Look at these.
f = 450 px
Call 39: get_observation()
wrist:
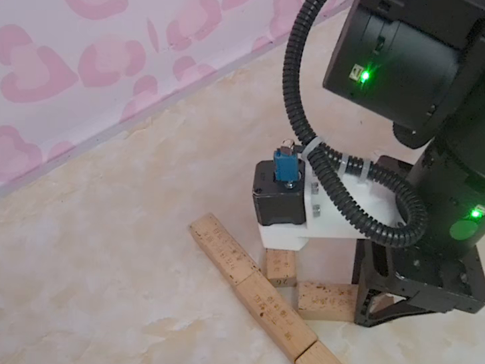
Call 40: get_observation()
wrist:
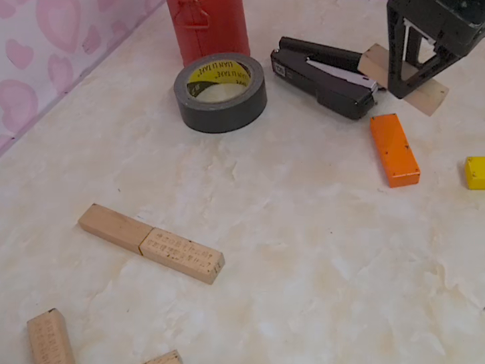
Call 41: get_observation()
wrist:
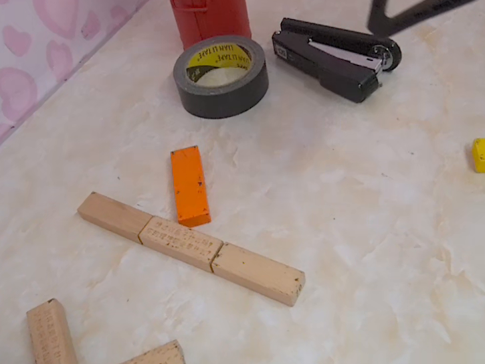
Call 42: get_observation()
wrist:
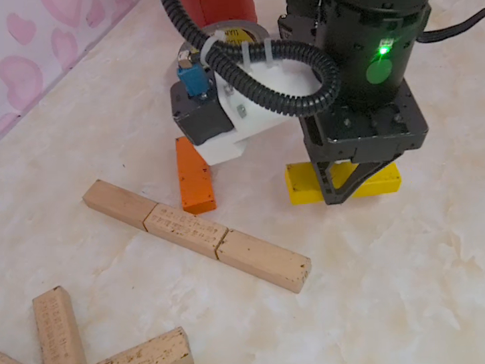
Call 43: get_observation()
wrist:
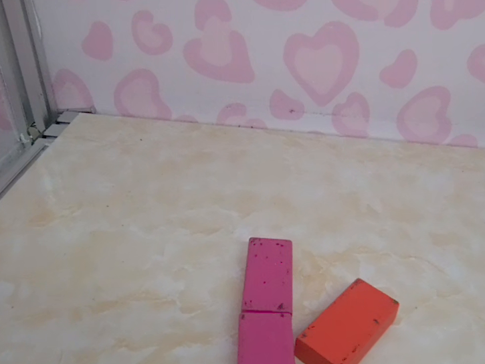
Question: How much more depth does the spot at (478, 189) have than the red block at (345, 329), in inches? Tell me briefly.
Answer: 5.5 inches, approximately.

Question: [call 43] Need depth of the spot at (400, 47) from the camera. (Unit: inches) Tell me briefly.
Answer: Maybe 17.3 inches.

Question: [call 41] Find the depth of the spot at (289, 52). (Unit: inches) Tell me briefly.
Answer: 20.6 inches, roughly.

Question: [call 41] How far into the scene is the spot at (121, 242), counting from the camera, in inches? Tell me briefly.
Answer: Depth: 16.8 inches.

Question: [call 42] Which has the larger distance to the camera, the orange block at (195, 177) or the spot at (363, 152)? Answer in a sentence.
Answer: The orange block at (195, 177) is further away.

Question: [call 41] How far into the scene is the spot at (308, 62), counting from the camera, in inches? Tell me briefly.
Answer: Estimated at 19.7 inches.

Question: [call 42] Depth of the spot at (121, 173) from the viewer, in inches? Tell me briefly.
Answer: 18.7 inches from the camera.

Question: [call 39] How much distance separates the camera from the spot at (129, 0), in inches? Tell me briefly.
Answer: About 19.8 inches from the camera.

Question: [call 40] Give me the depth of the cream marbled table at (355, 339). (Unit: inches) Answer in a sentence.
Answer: The cream marbled table at (355, 339) sits about 13.1 inches away.

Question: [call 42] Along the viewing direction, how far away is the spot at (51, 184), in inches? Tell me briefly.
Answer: Looks like 19.1 inches.

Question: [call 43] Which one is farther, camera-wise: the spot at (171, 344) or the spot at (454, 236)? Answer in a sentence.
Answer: The spot at (454, 236) sits farther back.

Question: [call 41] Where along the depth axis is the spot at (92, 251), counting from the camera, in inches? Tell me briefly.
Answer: About 16.8 inches from the camera.

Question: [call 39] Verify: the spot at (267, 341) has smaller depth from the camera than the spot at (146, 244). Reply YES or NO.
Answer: YES

